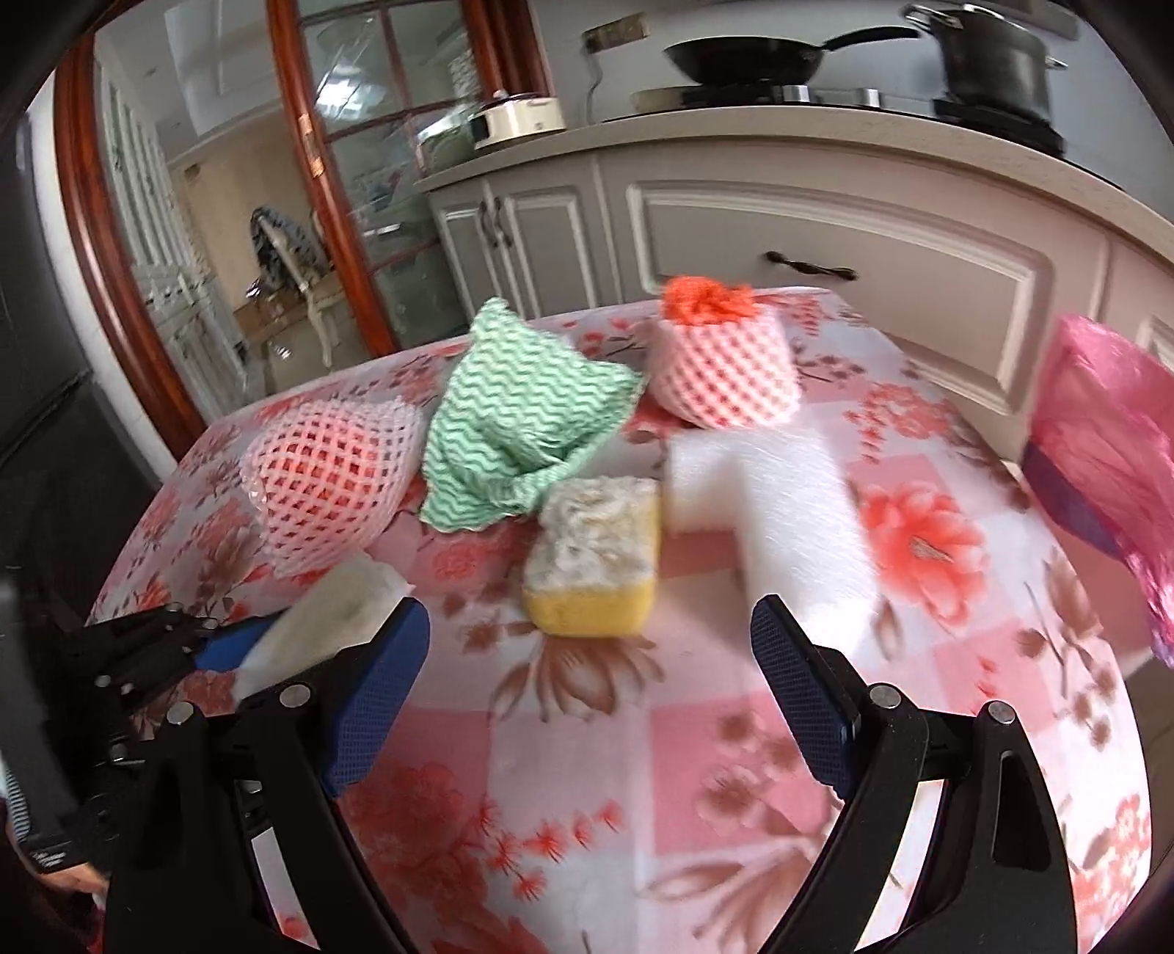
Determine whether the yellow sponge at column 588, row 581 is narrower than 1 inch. no
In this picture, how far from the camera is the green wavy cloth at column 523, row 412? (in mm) about 225 millimetres
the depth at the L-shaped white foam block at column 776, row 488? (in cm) about 14.7 centimetres
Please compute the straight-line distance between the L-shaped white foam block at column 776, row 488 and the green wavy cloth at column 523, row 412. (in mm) about 131 millimetres
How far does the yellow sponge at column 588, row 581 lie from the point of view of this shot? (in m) about 0.159 metres
